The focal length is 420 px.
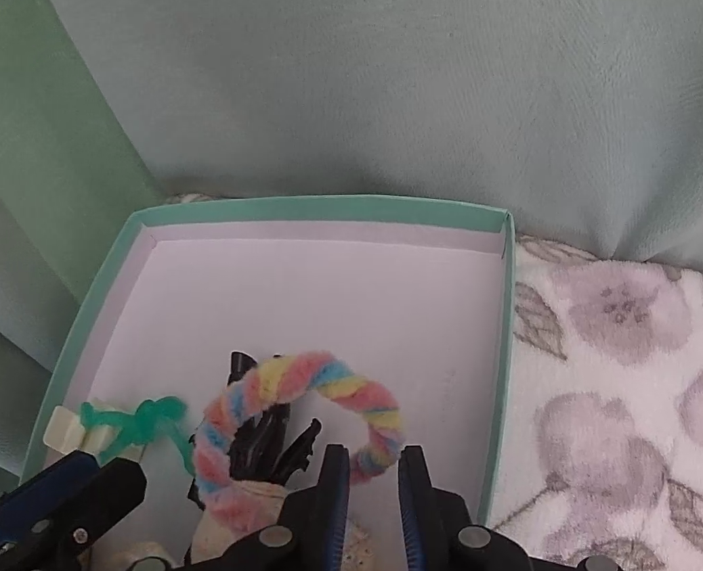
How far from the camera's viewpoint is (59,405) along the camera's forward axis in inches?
6.82

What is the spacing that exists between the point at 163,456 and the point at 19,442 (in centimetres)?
11.9

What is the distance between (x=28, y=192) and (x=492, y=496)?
10.41 inches

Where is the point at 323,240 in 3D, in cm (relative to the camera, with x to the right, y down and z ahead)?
(-1.5, -2.5, 22.6)

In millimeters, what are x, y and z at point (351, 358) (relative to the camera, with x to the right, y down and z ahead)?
(0, 33, 185)

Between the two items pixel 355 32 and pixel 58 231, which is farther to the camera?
pixel 58 231

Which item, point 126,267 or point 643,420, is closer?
point 643,420

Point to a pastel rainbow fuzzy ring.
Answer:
(294, 420)

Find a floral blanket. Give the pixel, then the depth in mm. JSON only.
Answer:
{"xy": [700, 447], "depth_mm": 124}

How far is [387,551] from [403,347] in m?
0.09

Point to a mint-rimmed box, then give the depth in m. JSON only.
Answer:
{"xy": [314, 206], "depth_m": 0.212}

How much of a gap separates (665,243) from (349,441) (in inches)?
6.98

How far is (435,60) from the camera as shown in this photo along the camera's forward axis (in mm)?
132

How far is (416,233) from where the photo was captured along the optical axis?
20.4 cm

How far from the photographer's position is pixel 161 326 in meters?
0.23

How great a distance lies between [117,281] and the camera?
0.780ft

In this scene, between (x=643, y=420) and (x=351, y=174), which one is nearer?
(x=643, y=420)

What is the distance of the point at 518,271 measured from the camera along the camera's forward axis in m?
0.19

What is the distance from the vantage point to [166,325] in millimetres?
224

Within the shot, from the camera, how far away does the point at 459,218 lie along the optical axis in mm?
188
